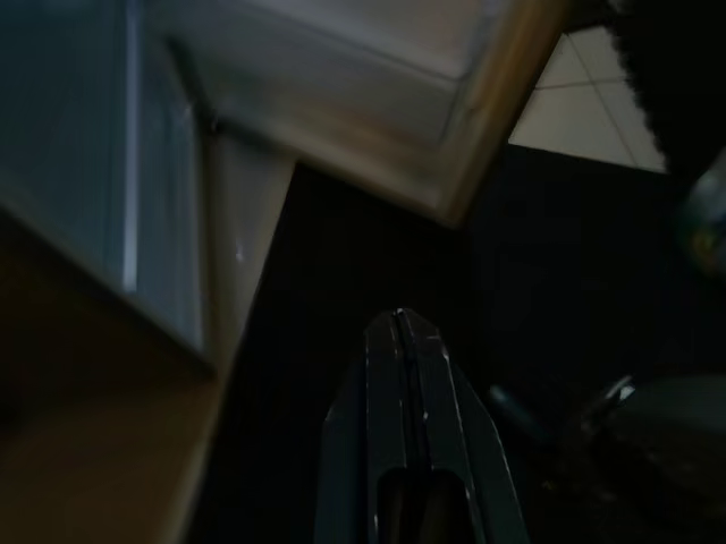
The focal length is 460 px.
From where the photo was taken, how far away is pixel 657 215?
860 millimetres

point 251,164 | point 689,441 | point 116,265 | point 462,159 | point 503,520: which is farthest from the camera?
point 251,164

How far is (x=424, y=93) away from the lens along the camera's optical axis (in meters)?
0.517

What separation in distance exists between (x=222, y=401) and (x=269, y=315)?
0.503 feet

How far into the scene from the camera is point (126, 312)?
1.258 feet

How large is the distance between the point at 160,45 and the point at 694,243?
0.965 m

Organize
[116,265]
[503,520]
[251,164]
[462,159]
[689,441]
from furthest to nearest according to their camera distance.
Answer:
[251,164], [462,159], [116,265], [689,441], [503,520]

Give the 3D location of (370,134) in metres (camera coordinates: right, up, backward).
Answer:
(0.011, 0.207, -0.679)

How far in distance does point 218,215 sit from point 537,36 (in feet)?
1.951

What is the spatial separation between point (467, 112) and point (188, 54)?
1.456 ft

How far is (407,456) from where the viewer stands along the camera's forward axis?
0.224 feet

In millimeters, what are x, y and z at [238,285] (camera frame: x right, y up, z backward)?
(-212, -24, -767)

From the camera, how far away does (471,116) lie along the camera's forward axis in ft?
1.746

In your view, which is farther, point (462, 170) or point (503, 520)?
point (462, 170)

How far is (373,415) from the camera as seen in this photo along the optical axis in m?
0.075

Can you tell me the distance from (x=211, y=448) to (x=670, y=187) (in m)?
0.975

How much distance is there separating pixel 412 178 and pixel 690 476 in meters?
0.540

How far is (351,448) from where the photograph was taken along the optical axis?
0.074 m

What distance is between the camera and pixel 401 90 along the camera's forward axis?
530mm

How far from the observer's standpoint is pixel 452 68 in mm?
480

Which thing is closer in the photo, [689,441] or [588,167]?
[689,441]

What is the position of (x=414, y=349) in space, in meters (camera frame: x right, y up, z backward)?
(0.010, -0.016, -0.089)
